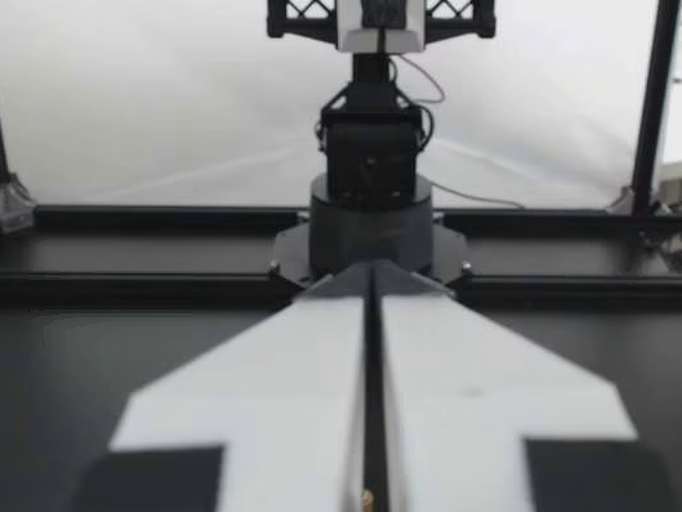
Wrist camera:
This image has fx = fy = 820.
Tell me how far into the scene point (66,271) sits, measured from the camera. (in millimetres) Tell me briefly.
In this image, the depth of point (66,271) is roughly 809 millimetres.
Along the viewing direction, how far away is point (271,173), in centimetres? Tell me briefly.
Relative to the camera, point (271,173) sits at a depth of 98.6 centimetres.
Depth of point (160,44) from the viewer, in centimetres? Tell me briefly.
Point (160,44) lies at roughly 92.1 centimetres from the camera.
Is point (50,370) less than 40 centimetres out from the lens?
no
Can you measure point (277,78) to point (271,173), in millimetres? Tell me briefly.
Between point (277,78) and point (271,173), the distance is 116 millimetres.
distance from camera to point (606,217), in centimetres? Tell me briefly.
The distance from the camera to point (606,217) is 90.6 centimetres.
